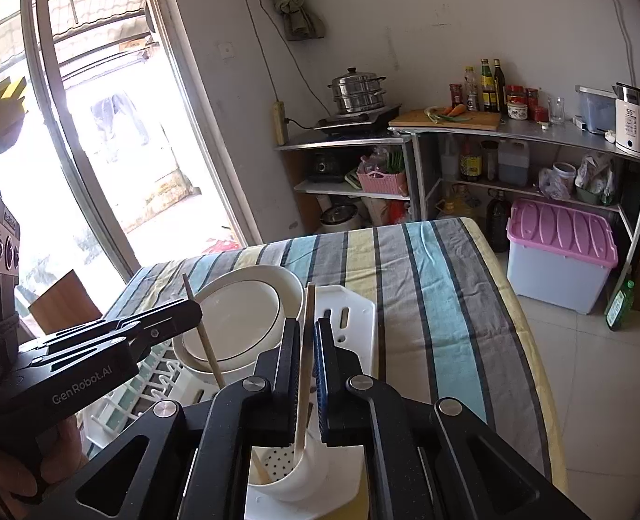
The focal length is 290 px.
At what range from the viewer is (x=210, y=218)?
8.593 feet

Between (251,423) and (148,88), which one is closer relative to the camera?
(251,423)

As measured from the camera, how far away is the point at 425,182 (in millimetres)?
1155

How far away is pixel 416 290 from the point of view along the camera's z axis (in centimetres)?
36.0

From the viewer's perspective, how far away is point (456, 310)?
12.38 inches

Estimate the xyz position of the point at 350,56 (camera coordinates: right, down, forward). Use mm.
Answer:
(187, -1148, 1320)

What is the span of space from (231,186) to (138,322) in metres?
1.37

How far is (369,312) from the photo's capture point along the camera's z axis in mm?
331

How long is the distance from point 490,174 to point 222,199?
1375mm

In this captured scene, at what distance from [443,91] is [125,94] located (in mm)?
2828

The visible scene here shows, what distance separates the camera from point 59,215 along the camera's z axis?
81.7cm

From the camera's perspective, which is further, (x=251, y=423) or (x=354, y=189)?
(x=354, y=189)

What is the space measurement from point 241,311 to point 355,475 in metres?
0.21

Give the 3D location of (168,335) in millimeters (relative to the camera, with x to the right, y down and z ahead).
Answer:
(-88, 45, 147)

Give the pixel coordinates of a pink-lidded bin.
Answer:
(562,250)

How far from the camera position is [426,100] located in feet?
4.09

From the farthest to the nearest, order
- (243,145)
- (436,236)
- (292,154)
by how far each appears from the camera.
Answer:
(292,154) > (243,145) > (436,236)

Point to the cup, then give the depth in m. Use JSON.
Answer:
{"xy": [291, 473], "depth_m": 0.150}

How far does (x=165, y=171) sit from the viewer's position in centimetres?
275.9
